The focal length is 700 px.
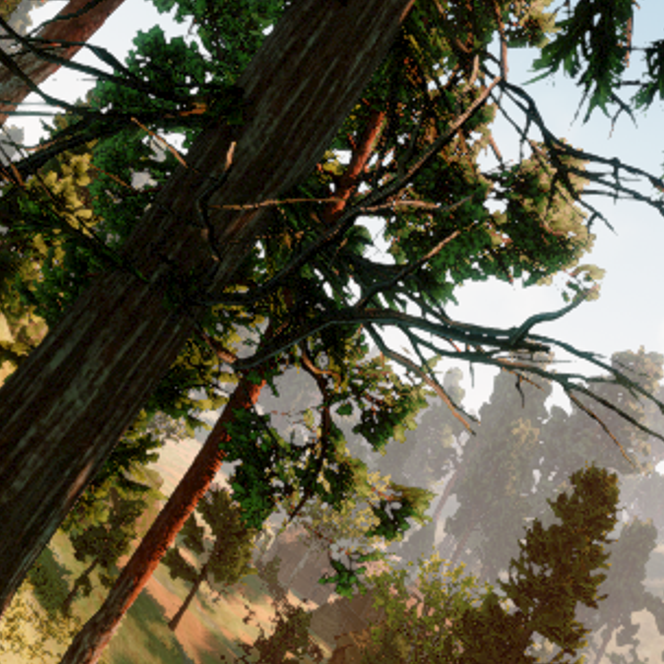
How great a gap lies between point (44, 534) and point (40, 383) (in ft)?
5.16

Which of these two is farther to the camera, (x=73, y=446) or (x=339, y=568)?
(x=339, y=568)

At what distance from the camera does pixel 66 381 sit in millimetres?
7133

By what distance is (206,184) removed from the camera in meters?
7.71

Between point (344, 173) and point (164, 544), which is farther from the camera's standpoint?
point (344, 173)

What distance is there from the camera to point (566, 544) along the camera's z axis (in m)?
40.5

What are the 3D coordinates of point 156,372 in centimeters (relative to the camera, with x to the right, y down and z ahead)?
(-199, 42, 771)

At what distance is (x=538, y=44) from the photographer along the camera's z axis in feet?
61.3

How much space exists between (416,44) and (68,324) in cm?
621

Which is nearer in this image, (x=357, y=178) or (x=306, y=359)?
(x=306, y=359)

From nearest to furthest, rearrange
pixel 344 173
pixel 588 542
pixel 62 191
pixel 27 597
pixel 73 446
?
pixel 73 446
pixel 344 173
pixel 62 191
pixel 27 597
pixel 588 542

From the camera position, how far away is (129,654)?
123 ft

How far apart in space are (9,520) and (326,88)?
19.1 ft

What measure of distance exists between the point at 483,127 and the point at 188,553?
62.5 metres

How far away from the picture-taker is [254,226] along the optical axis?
8.02 meters

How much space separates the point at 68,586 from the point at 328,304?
30.2 m

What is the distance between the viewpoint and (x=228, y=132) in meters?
7.81

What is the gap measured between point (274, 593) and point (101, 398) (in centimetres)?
7293

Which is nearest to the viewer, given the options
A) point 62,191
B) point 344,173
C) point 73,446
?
point 73,446

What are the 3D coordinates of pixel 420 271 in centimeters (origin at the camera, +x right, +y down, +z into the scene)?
(175, -131, 1453)

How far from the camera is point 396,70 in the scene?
10592mm

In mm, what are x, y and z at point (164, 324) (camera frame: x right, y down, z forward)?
(-1857, -112, 7547)

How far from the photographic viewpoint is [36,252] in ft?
94.7
